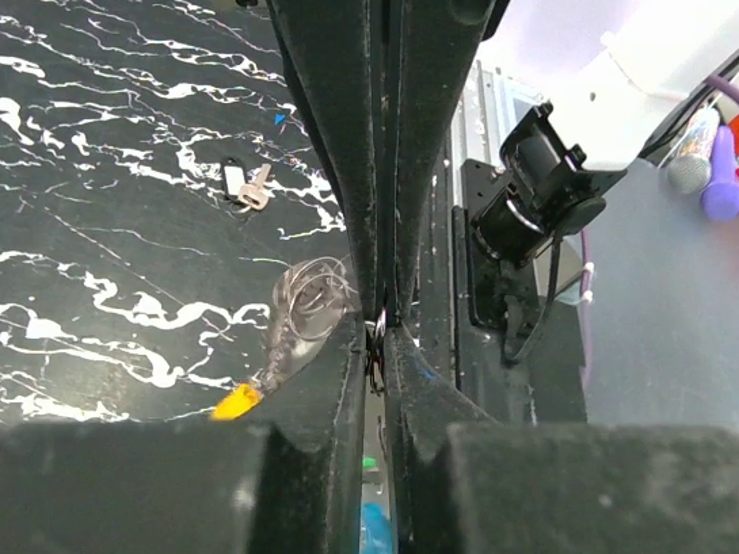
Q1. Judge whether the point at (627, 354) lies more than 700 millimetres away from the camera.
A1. No

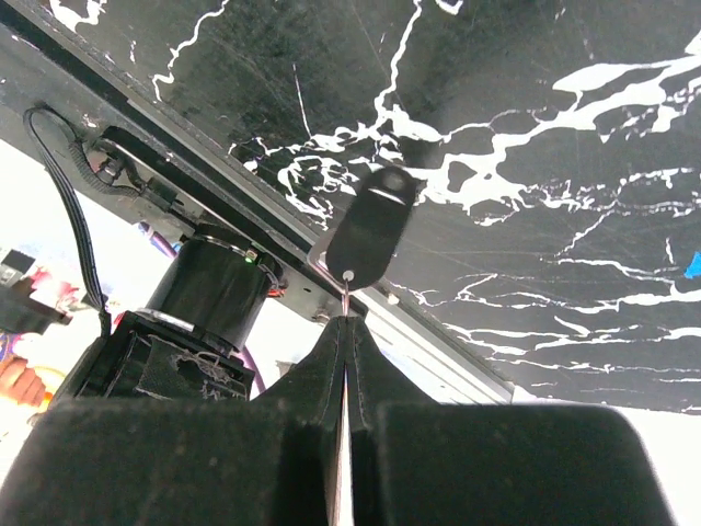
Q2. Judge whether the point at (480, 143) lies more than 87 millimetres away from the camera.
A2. Yes

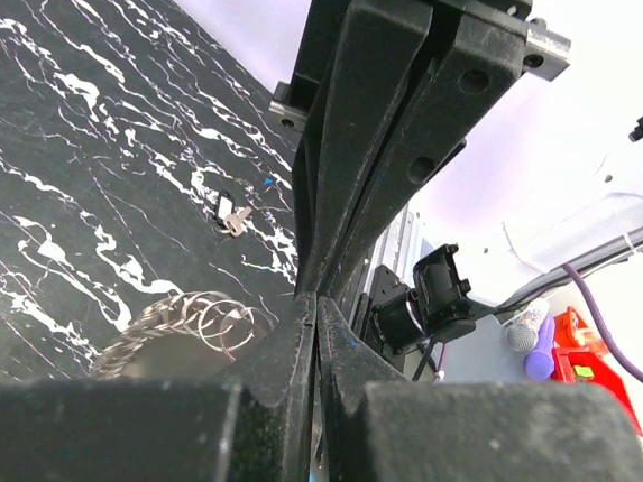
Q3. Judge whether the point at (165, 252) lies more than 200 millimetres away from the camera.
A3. Yes

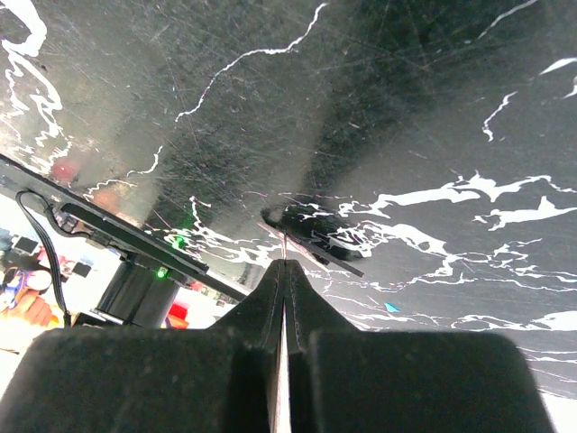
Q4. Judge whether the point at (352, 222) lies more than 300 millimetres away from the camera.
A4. No

